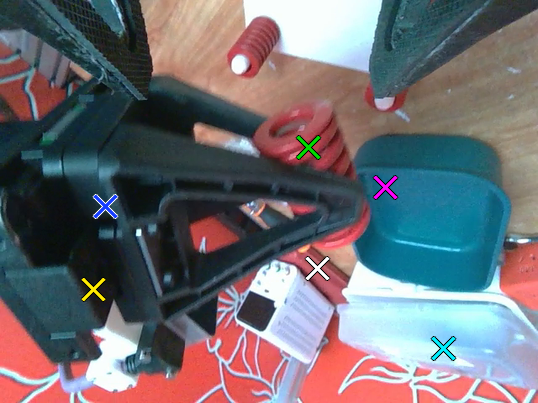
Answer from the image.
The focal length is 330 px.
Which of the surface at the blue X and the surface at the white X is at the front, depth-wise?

The surface at the blue X.

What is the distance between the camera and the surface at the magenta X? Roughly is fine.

425 millimeters.

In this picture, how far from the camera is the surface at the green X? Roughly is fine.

103 millimeters.

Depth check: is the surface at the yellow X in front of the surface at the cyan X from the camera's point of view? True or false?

True.

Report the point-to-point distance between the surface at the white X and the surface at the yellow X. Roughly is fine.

597 millimeters.

